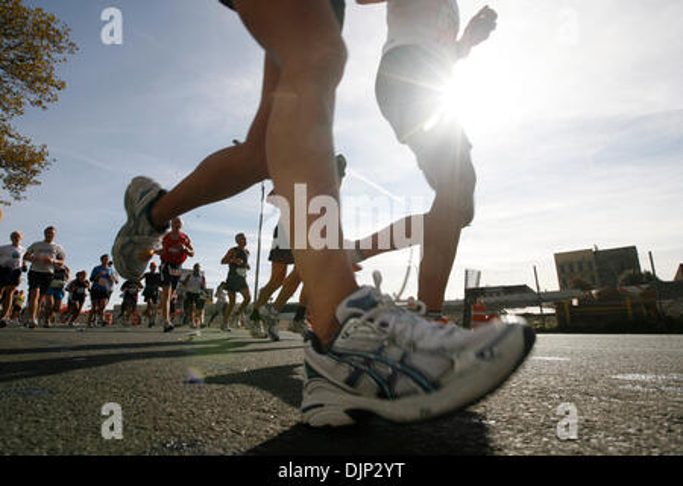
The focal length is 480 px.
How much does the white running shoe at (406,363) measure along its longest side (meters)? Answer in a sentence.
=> Taking its longest dimension, the white running shoe at (406,363) measures about 0.252 meters.
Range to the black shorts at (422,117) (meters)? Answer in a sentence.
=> The distance between the lens and the black shorts at (422,117) is 1.215 meters.
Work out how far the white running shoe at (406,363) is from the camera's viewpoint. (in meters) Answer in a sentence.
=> The white running shoe at (406,363) is at a depth of 0.541 meters.
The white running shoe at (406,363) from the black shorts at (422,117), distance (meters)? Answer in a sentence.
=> As the crow flies, the white running shoe at (406,363) to the black shorts at (422,117) is 0.822 meters.
